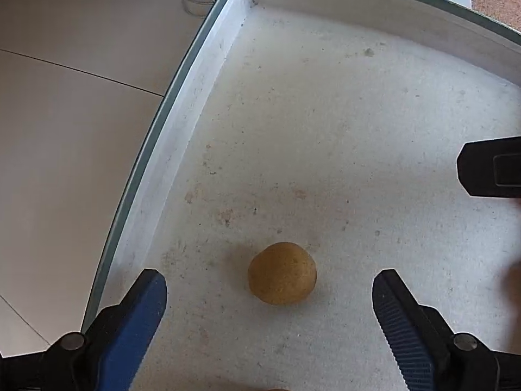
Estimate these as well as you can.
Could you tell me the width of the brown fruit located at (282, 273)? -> 0.026 m
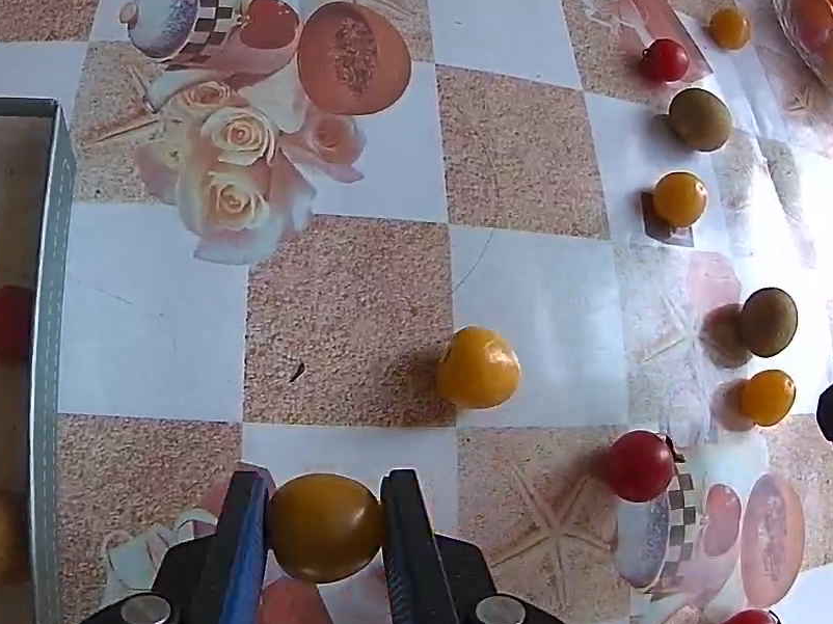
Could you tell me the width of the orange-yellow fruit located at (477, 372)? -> 0.024 m
